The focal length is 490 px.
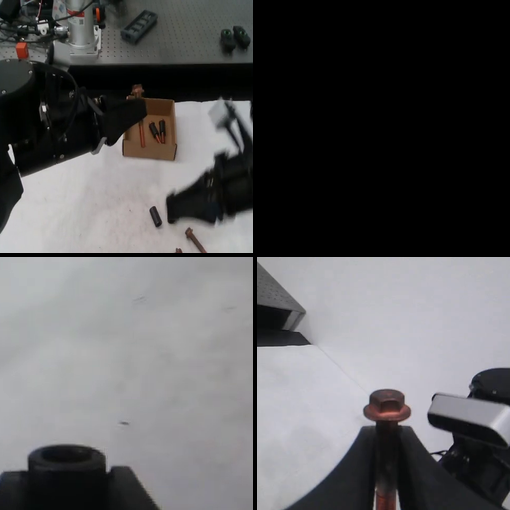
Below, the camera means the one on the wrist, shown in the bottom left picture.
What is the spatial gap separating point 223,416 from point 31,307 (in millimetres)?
189

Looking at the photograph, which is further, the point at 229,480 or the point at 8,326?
the point at 8,326

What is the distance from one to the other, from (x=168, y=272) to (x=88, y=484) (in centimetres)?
26.2

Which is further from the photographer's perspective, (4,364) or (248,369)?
(4,364)

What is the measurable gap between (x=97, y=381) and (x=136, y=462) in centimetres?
6.5

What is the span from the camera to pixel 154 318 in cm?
34.0

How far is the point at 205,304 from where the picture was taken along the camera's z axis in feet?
1.063

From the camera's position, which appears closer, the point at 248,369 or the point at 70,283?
the point at 248,369

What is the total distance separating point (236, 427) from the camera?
0.951 feet

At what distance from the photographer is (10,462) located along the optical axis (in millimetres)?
361

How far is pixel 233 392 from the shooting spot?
0.297 meters

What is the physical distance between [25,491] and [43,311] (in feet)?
1.006

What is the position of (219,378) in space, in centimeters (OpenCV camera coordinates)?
(5.4, -0.3, 30.4)

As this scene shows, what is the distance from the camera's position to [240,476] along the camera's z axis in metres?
0.281

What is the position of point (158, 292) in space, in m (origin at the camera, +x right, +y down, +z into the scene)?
(0.022, -0.063, 0.345)

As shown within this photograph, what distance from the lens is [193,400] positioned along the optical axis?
1.009 ft

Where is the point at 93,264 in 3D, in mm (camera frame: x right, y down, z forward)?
(-26, -93, 384)

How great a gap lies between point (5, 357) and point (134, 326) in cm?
11.9

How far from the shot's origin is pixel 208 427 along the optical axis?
0.976 feet

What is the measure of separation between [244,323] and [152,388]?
6.8cm

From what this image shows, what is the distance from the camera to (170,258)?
0.349m
